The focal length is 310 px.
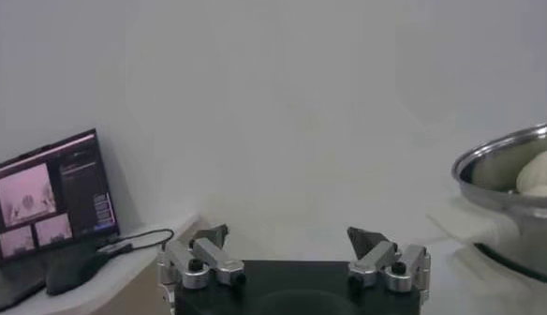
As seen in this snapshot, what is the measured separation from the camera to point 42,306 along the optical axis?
39.9 centimetres

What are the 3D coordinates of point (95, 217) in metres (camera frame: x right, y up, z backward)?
(-0.393, -0.133, -0.678)

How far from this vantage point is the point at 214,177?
683mm

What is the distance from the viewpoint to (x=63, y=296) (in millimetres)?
405

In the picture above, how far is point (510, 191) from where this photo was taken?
0.382 m

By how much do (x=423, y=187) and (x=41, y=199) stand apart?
0.839 m

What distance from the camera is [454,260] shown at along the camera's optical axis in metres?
0.328

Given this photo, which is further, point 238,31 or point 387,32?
point 238,31

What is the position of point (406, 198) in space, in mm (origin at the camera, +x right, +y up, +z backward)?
(270, -82, -621)

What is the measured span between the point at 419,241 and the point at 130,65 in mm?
729

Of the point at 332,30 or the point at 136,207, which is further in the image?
the point at 136,207

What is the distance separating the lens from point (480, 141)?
1.941 ft

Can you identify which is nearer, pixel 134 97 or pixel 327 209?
pixel 327 209

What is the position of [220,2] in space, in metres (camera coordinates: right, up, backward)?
(-0.113, 0.330, -0.658)

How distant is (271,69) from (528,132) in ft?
1.470

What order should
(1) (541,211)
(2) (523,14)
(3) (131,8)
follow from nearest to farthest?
(1) (541,211), (2) (523,14), (3) (131,8)

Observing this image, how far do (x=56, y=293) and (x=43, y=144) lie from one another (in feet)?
1.547

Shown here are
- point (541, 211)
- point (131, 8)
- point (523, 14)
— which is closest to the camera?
point (541, 211)

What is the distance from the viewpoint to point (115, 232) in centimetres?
66.9

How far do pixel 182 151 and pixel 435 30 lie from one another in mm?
574

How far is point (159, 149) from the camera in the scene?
2.295ft

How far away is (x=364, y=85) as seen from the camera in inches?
24.45

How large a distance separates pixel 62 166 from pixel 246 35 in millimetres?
509
